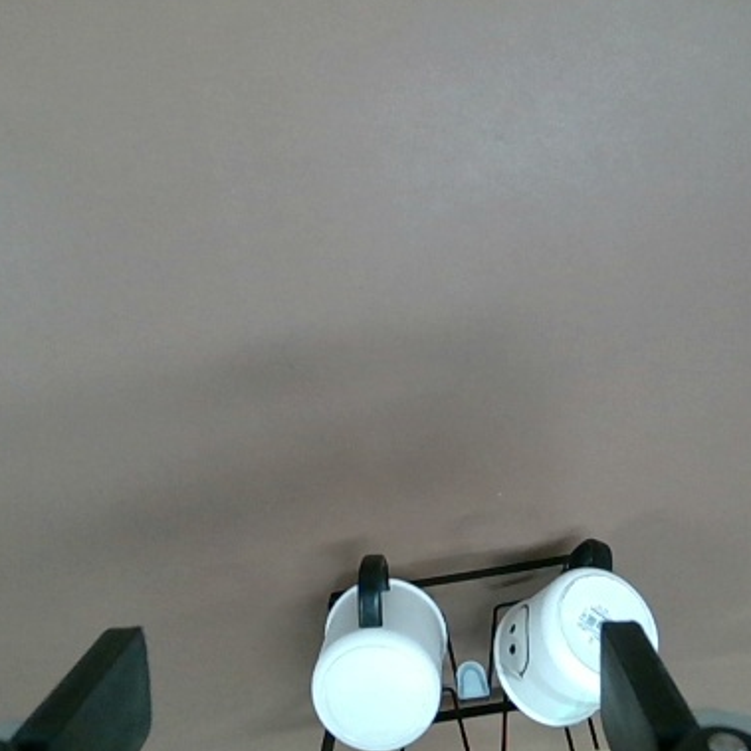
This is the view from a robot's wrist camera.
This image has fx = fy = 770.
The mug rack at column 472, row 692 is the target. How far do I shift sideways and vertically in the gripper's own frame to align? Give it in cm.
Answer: 4.5 cm right, 20.9 cm down
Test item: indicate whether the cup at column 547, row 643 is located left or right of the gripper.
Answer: right
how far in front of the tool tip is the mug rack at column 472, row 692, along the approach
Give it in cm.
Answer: 33.6 cm
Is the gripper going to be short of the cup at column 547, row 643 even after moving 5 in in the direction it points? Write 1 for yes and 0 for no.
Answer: 1
